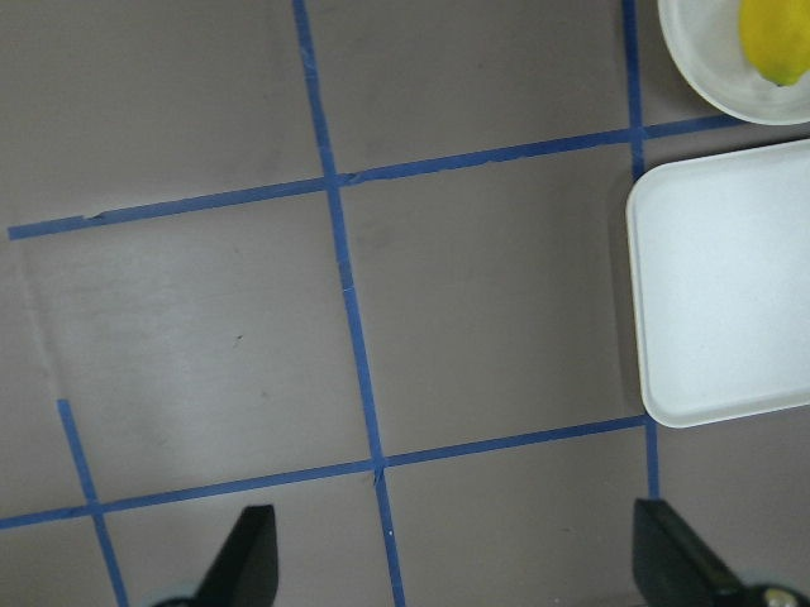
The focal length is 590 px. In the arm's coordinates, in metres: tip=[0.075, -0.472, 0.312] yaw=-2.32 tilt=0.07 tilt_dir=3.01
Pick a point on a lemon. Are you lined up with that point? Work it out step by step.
Lemon: at (775, 25)
Going straight down, the gripper lands at: (407, 309)
Gap right in the image ≈ 0.246 m
Gap up in the image ≈ 0.197 m
Image right, in the arm's axes = (cos(yaw), sin(yaw)) = (cos(-2.32), sin(-2.32)) = (-0.681, -0.732)
Image up, in the arm's axes = (-sin(yaw), cos(yaw)) = (0.732, -0.681)
Move = gap right * image right + gap up * image up = 0.246 * (-0.681, -0.732) + 0.197 * (0.732, -0.681) = (-0.023, -0.314) m
Target = tip + move = (0.075, -0.472) + (-0.023, -0.314) = (0.052, -0.786) m
Length of the move = sqrt((-0.023)^2 + (-0.314)^2) = 0.315 m
Lined up (within 0.02 m)? 0.315 >= 0.02, so no
